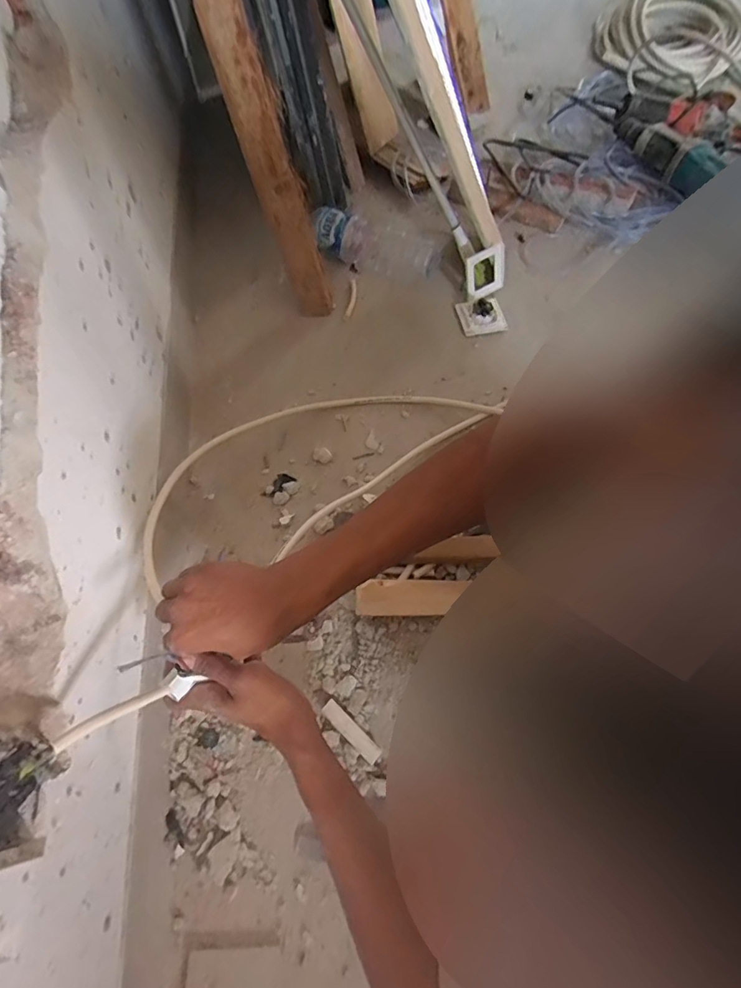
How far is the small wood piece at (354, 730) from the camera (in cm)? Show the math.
Opposite edges: (324, 704), (381, 763)
Physical size ≈ 10.0 cm
Size in the image = √((381 − 324)² + (763 − 704)²) = 82 px
Focal length ≈ 480 px
Depth = focal length × physical size ÷ size in the image = 480 × 10.0 ÷ 82 = 58.5 cm
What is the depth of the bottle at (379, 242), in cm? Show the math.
Opposite edges: (313, 223), (438, 267)
Physical size ≈ 26.6 cm
Size in the image = √((438 − 313)² + (267 − 223)²) = 133 px
Depth = focal length × physical size ÷ size in the image = 480 × 26.6 ÷ 133 = 96.0 cm
